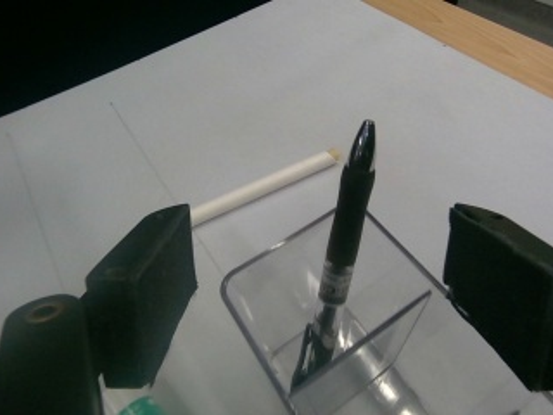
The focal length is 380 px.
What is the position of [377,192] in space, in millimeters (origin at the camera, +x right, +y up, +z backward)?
(73, 11, -269)

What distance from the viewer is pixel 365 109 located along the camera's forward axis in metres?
0.320

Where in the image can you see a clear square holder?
(370, 341)

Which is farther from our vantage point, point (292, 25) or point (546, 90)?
point (292, 25)

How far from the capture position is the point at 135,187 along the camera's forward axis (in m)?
0.298

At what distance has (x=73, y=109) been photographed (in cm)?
36.7

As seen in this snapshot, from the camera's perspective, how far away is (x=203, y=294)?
23.9 centimetres

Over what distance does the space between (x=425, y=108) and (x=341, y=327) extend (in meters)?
0.203

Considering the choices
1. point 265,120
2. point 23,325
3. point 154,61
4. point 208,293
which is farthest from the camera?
point 154,61

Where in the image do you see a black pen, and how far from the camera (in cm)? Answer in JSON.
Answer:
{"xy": [346, 215], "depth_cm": 13.4}

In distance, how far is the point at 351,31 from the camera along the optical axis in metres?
0.392

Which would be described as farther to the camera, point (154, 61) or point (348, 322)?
point (154, 61)

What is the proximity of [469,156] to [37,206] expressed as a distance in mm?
336

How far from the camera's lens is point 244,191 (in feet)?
0.887

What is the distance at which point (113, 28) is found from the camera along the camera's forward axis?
451 mm

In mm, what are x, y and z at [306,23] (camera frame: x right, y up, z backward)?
(34, 203, -412)

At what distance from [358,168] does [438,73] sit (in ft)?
0.879

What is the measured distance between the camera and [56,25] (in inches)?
16.68

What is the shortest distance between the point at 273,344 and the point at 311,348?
58 mm
